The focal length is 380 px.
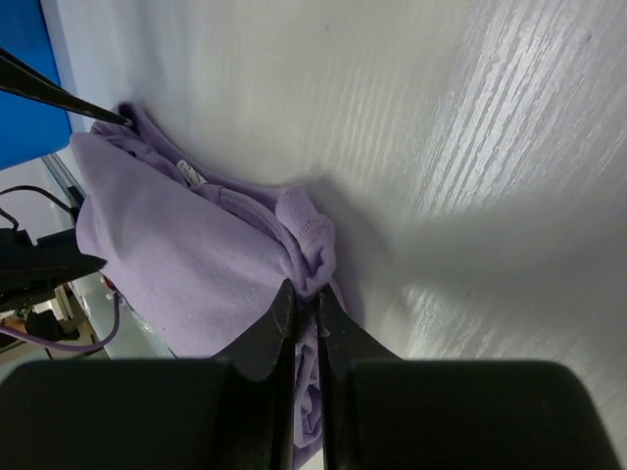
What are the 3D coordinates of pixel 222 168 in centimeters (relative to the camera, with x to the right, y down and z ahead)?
(-4.8, -3.6, 20.5)

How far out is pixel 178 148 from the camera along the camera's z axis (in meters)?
0.237

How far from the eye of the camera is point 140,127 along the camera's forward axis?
0.256 m

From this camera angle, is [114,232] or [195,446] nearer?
[195,446]

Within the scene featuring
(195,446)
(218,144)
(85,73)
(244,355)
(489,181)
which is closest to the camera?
(195,446)

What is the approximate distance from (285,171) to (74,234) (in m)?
0.405

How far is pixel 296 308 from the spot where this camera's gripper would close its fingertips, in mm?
16

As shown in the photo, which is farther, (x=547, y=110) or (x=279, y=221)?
(x=279, y=221)

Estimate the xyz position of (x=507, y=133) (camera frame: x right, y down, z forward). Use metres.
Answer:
(0.049, -0.025, 0.095)

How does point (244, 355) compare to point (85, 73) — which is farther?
point (85, 73)

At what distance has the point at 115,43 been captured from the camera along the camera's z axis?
0.254 meters

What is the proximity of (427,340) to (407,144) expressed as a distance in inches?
2.78

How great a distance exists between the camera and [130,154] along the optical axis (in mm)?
250

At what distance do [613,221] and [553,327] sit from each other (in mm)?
34

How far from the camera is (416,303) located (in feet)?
0.448

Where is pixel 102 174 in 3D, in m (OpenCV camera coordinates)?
(-0.129, -0.038, 0.233)

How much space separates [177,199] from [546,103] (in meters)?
0.165

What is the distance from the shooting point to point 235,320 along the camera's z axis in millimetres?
170

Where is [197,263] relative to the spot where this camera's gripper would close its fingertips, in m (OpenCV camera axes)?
(-0.051, -0.008, 0.028)

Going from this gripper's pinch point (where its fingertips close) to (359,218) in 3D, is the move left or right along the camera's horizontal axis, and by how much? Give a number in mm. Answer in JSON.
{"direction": "right", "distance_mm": 20}

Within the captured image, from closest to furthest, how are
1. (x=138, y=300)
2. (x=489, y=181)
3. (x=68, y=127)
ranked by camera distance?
(x=489, y=181)
(x=138, y=300)
(x=68, y=127)

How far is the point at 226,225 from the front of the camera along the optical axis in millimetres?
171

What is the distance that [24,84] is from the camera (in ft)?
0.514

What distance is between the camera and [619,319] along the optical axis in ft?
0.297

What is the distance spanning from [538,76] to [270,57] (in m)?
0.097

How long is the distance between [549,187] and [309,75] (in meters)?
0.087

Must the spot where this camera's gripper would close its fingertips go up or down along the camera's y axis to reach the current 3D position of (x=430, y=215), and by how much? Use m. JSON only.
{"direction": "up", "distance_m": 0.027}
